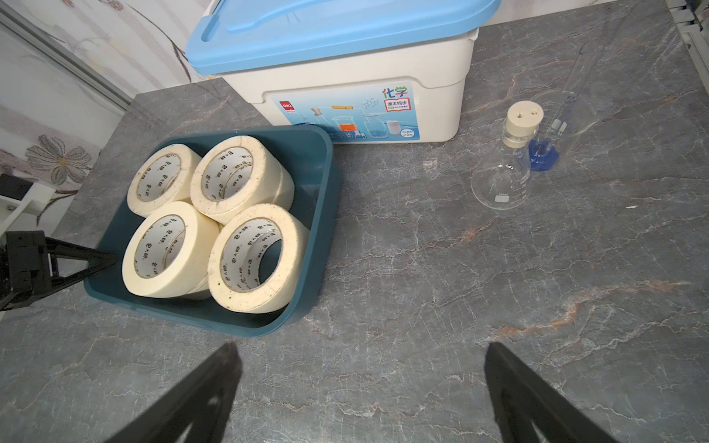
Q1. Which is nearer to the fingers' tips: the light-blue handled lid @ (252, 34) or the roll @ (264, 225)? Use a full sentence.
A1. Of the light-blue handled lid @ (252, 34) and the roll @ (264, 225), the manipulator's fingertips sit nearer to the roll.

Q2. Quick sanity check: is the white bin @ (377, 91) closer than 200 millimeters to the end effector tips? Return a boolean.
A2. false

